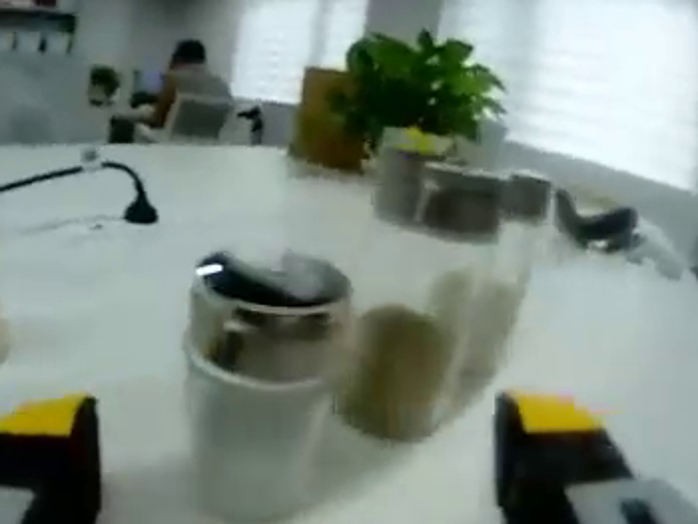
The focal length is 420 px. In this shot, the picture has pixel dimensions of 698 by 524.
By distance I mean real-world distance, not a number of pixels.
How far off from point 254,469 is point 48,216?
0.379 metres

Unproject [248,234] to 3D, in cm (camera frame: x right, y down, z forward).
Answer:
(-10.4, -2.8, 42.3)

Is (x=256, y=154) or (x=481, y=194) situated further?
(x=256, y=154)

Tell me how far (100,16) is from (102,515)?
5.430 metres

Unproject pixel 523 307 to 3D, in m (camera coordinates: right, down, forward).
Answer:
(0.162, 0.045, 0.362)

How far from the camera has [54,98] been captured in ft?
3.151

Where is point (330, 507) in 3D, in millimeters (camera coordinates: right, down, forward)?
(-4, 93, 137)

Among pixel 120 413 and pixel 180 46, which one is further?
pixel 180 46

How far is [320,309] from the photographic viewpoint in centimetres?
10.1

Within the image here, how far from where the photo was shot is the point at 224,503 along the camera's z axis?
0.120 metres

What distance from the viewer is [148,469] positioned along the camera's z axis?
132 millimetres

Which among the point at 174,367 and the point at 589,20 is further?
the point at 589,20

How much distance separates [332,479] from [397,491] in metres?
0.027

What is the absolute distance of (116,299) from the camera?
0.239 metres

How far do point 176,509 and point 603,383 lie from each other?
26.9 centimetres

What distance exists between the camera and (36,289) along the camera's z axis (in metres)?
0.220

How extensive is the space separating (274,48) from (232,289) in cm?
400.5

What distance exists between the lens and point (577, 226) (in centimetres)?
65.8

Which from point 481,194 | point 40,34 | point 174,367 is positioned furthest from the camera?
point 40,34

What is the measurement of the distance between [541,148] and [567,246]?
184.4 centimetres

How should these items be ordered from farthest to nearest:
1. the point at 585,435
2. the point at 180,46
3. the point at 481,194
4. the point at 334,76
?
the point at 180,46 > the point at 334,76 > the point at 481,194 > the point at 585,435

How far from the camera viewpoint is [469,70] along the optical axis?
2.811ft

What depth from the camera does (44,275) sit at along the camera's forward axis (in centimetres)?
24.0
